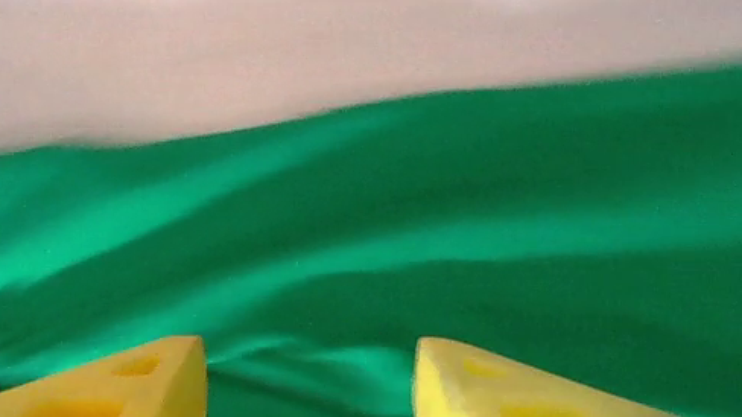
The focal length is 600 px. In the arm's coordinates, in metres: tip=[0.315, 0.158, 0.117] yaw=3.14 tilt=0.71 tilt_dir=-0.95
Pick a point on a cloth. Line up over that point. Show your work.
Cloth: pixel (587, 232)
Spot straight below the gripper: (454, 290)
Error right in the image: about 0.037 m
Error up in the image: about 0.018 m
Image right, in the arm's axes = (cos(yaw), sin(yaw)) = (cos(3.14), sin(3.14)) = (-1.000, 0.002)
Image up, in the arm's axes = (-sin(yaw), cos(yaw)) = (-0.002, -1.000)
Move = error right * image right + error up * image up = 0.037 * (-1.000, 0.002) + 0.018 * (-0.002, -1.000) = (-0.037, -0.018) m
New position = tip + move = (0.315, 0.158) + (-0.037, -0.018) = (0.278, 0.140) m
Length of the move = sqrt((-0.037)^2 + (-0.018)^2) = 0.041 m
Lined up to begin with (within 0.02 m)? 0.041 >= 0.02, so no
